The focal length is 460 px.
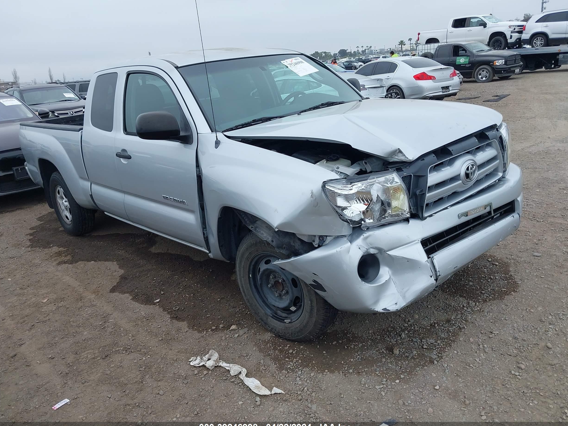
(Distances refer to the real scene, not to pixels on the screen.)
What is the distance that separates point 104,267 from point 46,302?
27.9 inches

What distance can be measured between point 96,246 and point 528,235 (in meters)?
4.48

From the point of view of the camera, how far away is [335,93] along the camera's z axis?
407cm

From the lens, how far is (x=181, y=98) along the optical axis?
3.41 m

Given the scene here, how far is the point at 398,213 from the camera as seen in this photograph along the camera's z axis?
2.55 m

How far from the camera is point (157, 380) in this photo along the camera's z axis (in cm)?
287

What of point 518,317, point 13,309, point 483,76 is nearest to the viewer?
point 518,317

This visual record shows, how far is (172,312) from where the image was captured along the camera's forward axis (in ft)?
12.0

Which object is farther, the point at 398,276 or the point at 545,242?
the point at 545,242

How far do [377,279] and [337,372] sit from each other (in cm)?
70

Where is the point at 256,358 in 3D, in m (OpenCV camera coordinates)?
(-0.18, 0.94, 2.98)

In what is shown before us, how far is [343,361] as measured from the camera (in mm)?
2869

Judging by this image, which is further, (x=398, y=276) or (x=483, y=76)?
(x=483, y=76)

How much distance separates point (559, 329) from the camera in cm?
291

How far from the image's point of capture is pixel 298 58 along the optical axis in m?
4.29

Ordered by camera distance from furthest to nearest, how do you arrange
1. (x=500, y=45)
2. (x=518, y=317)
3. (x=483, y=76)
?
(x=500, y=45) > (x=483, y=76) > (x=518, y=317)

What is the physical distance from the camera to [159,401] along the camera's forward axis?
2.69 metres

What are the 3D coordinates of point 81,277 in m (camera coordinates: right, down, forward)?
(-1.97, 0.63, 4.46)

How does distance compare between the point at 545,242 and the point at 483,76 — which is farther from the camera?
the point at 483,76

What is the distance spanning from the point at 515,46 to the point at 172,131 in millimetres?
21703

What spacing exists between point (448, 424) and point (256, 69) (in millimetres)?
2928

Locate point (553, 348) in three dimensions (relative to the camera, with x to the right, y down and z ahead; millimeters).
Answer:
(1599, 801, 2751)

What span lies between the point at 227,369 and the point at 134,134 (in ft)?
7.02
